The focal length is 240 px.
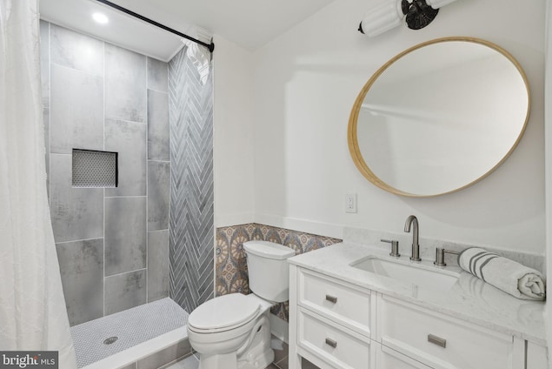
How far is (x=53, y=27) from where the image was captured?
6.59 feet

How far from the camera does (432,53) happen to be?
4.00 ft

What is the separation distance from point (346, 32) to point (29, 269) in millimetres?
1991

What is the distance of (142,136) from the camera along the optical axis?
8.06 ft

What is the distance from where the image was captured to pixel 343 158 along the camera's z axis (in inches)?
62.6

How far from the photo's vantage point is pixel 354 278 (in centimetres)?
102

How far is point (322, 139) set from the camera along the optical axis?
5.60 feet

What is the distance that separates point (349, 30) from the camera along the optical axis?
1.55 metres

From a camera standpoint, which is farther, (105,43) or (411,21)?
(105,43)

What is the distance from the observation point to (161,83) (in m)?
2.58

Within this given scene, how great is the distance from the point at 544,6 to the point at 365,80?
734mm

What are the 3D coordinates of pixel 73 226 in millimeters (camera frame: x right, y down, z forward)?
(-1739, 362, 2100)

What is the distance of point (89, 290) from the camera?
2.17 m

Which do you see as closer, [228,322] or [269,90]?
[228,322]

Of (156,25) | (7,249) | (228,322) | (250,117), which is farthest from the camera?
(250,117)

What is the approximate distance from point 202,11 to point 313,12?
791 millimetres

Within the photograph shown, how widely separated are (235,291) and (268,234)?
0.55 meters

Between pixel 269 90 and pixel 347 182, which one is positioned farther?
pixel 269 90

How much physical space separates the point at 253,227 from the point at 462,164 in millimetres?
1606

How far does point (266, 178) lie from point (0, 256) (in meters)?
1.57

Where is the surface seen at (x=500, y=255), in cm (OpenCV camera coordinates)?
(95, 30, 103)

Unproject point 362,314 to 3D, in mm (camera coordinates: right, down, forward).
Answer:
(356, 537, 1007)

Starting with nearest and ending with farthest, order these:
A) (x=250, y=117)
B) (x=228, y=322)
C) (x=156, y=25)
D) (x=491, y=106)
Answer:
(x=491, y=106), (x=228, y=322), (x=156, y=25), (x=250, y=117)
